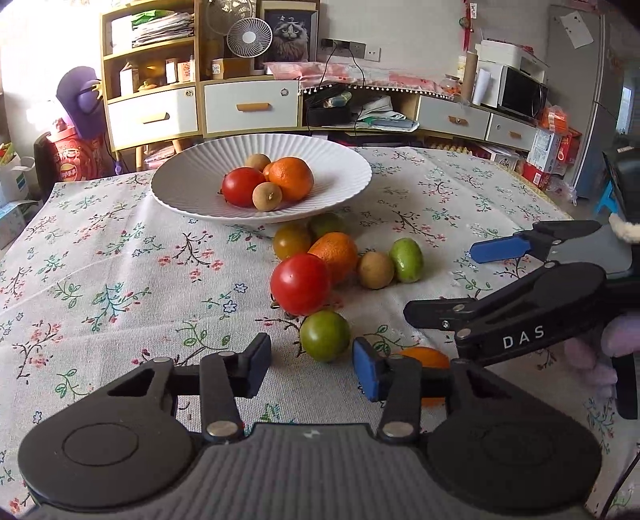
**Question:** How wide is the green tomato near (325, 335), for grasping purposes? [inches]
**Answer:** 1.0 inches.

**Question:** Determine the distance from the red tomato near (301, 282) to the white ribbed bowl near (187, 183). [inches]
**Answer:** 7.1 inches.

